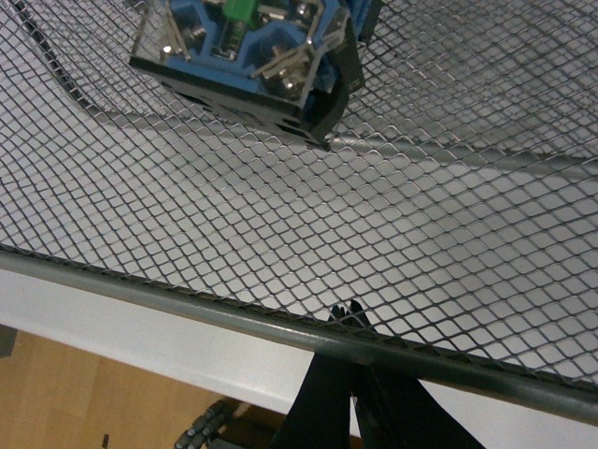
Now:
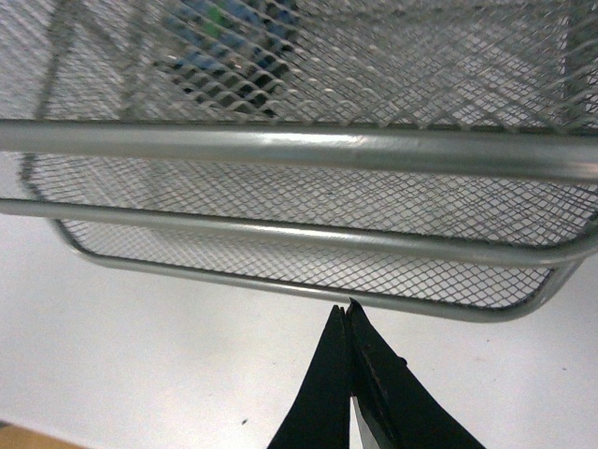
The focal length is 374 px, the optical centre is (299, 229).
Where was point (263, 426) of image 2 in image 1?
hidden
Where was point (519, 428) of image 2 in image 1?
out of view
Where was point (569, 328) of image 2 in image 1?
out of view
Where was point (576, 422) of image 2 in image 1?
out of view
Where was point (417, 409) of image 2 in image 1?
on the gripper
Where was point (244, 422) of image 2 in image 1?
hidden
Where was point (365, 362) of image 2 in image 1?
on the gripper
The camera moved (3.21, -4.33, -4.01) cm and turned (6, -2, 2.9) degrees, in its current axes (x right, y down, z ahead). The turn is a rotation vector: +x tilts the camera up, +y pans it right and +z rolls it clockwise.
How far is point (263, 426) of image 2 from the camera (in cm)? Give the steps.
In image 1: hidden, so can't triangulate
Depth by eye: about 20.8 cm
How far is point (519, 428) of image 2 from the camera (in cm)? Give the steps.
In image 1: out of view, so can't triangulate
Depth by eye: about 17.4 cm
